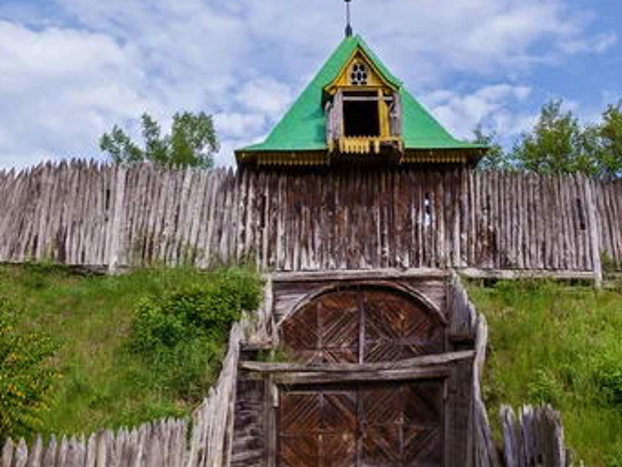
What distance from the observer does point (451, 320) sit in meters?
14.2

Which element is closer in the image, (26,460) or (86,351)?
(26,460)

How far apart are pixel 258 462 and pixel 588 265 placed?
8146mm

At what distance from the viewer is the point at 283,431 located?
1340 cm

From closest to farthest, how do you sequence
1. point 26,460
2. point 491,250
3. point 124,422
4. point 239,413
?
point 26,460 < point 124,422 < point 239,413 < point 491,250

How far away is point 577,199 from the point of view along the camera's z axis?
1577 cm

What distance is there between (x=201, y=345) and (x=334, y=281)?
353 centimetres

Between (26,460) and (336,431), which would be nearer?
(26,460)

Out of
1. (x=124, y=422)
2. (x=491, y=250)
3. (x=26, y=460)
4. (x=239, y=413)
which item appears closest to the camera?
(x=26, y=460)

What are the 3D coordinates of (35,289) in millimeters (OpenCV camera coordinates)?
(-5723, 1162, 15028)

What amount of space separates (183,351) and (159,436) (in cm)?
329

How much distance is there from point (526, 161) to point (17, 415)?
18015 mm

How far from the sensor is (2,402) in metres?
7.64

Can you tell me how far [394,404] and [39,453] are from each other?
7.42 meters

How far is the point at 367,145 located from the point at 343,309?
11.4ft

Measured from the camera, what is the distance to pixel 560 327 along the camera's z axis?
41.9ft

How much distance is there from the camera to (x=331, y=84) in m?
15.5

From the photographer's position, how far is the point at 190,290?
1341 centimetres

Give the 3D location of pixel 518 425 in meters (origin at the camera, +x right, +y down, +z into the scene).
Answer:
(2.66, 2.46, 8.87)

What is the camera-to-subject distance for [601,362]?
1097 centimetres

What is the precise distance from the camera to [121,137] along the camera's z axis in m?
28.1

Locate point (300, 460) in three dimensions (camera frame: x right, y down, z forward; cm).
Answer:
(-20, 432, 1341)
